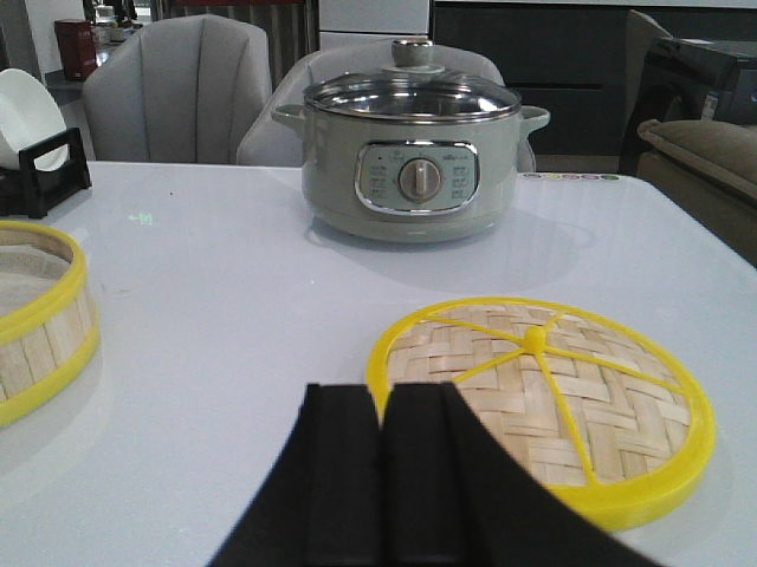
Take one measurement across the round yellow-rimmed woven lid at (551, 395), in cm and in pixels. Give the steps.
Real size ≈ 21.8 cm
Endpoints: (402, 319), (702, 472)
Apparent size = √((702 - 402)² + (472 - 319)²) = 337 px
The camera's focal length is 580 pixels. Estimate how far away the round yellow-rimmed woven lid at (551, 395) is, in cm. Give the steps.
Distance = focal length · real size / apparent size = 580 · 21.8 / 337 = 37.5 cm
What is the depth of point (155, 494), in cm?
32.3
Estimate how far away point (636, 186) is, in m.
0.84
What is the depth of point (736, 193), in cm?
125.1
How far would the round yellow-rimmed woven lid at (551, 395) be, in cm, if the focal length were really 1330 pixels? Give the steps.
Distance = focal length · real size / apparent size = 1330 · 21.8 / 337 = 86.0 cm
